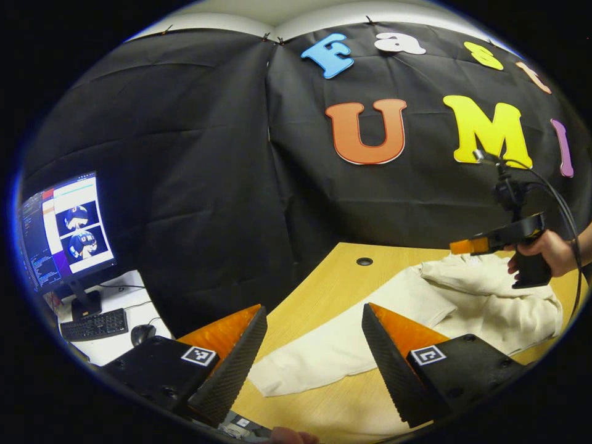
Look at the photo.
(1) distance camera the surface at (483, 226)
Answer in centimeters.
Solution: 45.0 cm
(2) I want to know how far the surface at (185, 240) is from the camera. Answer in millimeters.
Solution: 671 mm
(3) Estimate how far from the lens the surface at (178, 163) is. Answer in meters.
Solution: 0.619 m
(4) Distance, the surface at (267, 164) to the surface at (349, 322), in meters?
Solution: 0.714 m
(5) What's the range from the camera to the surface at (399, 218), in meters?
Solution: 0.633 m
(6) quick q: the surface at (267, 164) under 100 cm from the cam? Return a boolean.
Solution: True
